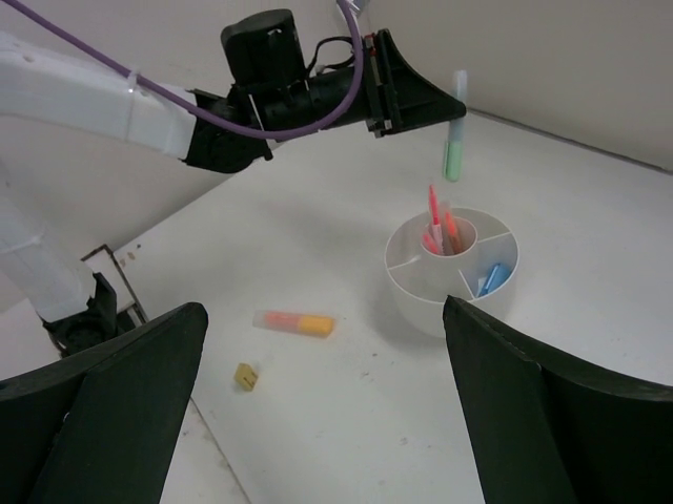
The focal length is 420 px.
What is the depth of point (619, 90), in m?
0.596
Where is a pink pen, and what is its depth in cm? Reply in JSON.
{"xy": [435, 226], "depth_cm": 46.6}
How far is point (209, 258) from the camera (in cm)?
70.4
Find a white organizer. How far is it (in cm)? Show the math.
Pixel: (424, 277)
Edges: (391, 288), (517, 248)
Apparent size = √((517 − 391)² + (288 − 248)²) = 132 px
Real size ≈ 14.4 cm
Distance = focal length × real size / apparent size = 420 × 14.4 / 132 = 45.8 cm
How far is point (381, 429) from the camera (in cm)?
44.5
